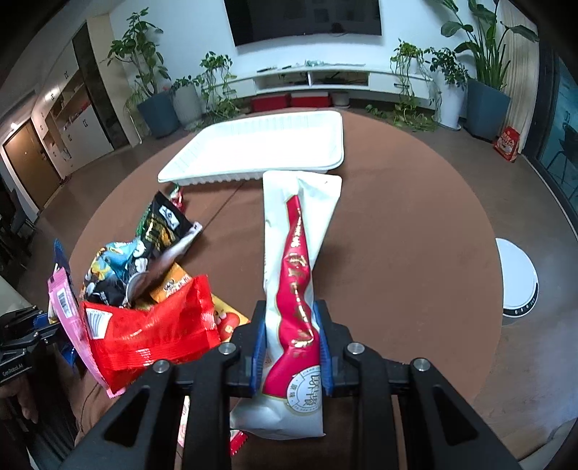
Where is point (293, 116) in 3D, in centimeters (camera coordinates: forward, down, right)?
(32.2, -22.6, 0.4)

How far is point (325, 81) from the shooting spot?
1.399 m

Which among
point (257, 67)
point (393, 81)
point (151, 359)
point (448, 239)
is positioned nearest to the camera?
point (151, 359)

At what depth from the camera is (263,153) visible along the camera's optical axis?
1.003 feet

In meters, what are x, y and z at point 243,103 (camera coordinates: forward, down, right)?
(1.625, -1.311, -0.418)

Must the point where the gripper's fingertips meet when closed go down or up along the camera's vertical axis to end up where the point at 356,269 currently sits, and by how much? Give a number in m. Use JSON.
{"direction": "up", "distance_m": 0.022}

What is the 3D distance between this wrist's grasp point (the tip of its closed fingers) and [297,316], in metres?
0.037

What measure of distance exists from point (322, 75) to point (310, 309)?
1.955m

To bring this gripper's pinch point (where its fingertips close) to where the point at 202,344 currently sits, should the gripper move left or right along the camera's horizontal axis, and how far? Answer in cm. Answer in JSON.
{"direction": "left", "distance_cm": 5.7}

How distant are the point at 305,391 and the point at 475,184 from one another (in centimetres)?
133.1

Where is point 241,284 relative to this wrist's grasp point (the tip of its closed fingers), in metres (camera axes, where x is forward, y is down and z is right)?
(0.048, -0.010, -0.042)

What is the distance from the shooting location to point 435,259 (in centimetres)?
16.0

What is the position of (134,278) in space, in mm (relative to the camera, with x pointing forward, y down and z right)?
(145, 22, -125)

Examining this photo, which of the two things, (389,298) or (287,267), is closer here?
(287,267)

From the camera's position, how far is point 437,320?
131mm

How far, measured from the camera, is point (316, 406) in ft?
0.252

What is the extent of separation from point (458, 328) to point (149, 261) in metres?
0.248

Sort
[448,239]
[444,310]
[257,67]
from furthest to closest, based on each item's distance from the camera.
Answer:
[257,67] → [448,239] → [444,310]

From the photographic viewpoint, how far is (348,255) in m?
0.179

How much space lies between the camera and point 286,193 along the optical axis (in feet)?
0.386

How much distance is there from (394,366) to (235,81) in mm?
2020

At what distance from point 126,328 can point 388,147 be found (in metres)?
0.362

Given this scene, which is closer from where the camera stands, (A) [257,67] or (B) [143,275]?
(B) [143,275]

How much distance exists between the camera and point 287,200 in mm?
116

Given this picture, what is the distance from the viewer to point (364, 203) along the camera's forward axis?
0.214 meters

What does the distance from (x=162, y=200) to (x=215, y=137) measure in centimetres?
25.7
